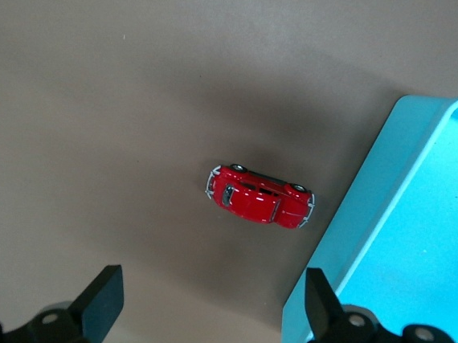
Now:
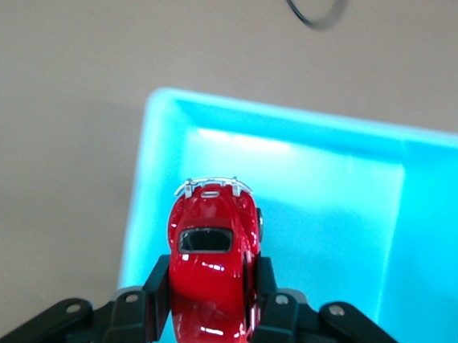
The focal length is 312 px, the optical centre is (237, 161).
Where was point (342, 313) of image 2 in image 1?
on the gripper
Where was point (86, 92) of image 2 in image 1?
[306, 36]
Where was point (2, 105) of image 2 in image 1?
[215, 32]
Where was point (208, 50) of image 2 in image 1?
[453, 13]
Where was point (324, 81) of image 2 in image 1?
out of view
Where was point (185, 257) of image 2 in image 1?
moved
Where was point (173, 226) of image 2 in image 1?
moved
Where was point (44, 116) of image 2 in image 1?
[257, 53]
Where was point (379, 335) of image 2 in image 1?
on the gripper
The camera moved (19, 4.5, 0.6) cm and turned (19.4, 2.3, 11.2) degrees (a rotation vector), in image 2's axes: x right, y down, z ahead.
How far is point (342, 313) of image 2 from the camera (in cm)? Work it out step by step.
Match in image 1: it moves with the camera, so can't triangulate
Depth by eye ~ 10.5 cm
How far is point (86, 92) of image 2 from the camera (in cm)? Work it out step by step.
Match in image 1: (306, 36)
Lens distortion: small
With the camera's turn undone = (306, 36) rotated by (-19.4, -2.3, -11.2) degrees = (275, 139)
Parallax in x = 275 - 86 = 189 px
Pixels from centre = 275 - 237 = 38 px
Depth = (focal length * move right - pixels from centre * move ahead) / parallax = (312 * 19 - 38 * 0.6) / 189 = (5928 - 22.8) / 189 = 5905.2 / 189 = 31.2 cm
